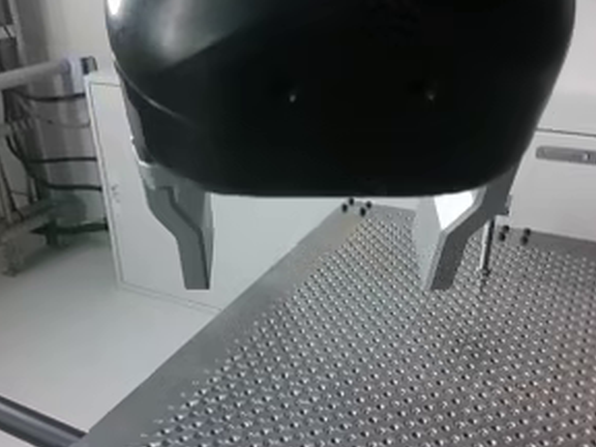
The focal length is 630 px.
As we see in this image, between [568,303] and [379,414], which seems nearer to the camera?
[379,414]

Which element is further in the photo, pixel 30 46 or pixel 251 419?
pixel 30 46

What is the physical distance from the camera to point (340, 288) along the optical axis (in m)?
0.782

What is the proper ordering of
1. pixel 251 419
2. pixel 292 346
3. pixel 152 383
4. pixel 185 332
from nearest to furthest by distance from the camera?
pixel 251 419 → pixel 152 383 → pixel 292 346 → pixel 185 332

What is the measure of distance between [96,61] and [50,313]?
83.4cm

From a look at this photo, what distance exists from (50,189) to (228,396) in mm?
1895

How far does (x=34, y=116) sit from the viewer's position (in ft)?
7.216

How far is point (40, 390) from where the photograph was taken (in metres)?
1.626

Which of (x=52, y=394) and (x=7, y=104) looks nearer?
(x=52, y=394)

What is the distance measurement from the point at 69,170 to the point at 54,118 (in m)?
0.185

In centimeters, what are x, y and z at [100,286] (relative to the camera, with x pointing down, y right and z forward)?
(21.4, -67.1, 210.4)

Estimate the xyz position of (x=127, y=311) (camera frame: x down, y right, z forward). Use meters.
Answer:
(0.279, -0.541, 1.963)

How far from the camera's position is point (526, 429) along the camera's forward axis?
1.843ft

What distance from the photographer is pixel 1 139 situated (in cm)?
219.6

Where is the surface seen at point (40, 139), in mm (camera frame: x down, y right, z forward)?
(-300, -923, 2232)

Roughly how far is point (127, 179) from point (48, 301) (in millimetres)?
524

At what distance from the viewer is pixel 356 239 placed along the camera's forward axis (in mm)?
914

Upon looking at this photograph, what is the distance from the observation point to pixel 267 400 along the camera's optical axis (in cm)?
59.2

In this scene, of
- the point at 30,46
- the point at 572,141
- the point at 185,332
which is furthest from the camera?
the point at 30,46

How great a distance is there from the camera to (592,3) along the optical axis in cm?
130.1

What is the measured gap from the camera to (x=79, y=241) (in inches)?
94.42

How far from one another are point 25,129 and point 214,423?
76.49 inches

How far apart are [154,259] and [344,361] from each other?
1.394 metres
